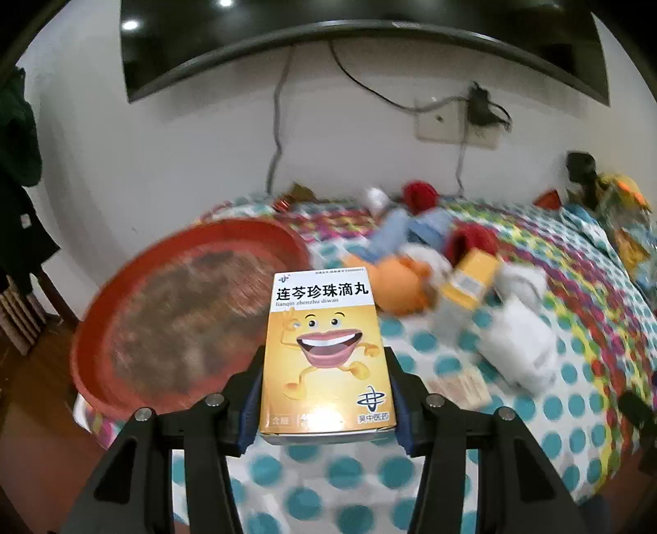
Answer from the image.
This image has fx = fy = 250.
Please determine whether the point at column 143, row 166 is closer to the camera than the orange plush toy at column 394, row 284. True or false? false
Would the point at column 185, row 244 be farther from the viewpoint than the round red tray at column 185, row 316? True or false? true
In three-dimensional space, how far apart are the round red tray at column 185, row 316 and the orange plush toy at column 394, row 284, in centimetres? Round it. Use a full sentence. As the crow flies, the round red tray at column 185, row 316 to the orange plush toy at column 394, row 284 is 24 centimetres.
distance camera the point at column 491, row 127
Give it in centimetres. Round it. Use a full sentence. The estimated depth of the point at column 491, row 127 from the camera is 33 centimetres.
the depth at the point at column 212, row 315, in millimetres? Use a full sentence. In camera coordinates, the point at column 212, row 315 has a depth of 264 millimetres.
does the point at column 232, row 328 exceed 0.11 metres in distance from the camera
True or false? true
